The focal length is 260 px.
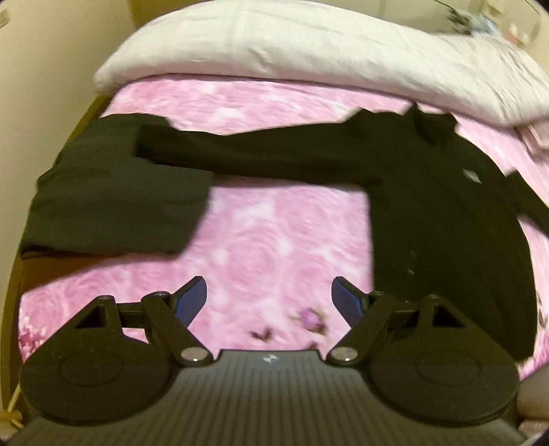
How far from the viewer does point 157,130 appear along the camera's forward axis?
0.43 metres

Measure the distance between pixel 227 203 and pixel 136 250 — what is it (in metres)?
0.17

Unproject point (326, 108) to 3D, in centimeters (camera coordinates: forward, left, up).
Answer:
(57.6, -12.3, 30.0)

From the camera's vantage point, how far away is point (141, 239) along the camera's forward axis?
0.36m

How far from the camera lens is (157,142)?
0.42 m

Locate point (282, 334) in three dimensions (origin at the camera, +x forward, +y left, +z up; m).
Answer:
(0.345, -0.010, -0.149)

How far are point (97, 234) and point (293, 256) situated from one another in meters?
0.32

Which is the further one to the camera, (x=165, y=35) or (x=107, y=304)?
(x=165, y=35)

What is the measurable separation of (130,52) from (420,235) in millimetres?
916

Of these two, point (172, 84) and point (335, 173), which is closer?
point (335, 173)

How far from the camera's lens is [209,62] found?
0.58 m

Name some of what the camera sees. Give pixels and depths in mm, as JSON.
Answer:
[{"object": "pink rose-patterned bedspread", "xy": [261, 240], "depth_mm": 412}, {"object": "white folded duvet", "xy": [275, 51], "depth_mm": 561}]

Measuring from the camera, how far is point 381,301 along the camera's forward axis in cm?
9.1

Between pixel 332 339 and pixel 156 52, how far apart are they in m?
0.82

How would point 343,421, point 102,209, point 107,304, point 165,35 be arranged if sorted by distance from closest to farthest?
point 343,421 < point 107,304 < point 102,209 < point 165,35

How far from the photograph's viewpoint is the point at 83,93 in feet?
3.62

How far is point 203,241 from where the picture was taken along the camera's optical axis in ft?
1.32

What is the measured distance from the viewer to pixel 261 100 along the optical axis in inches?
22.88
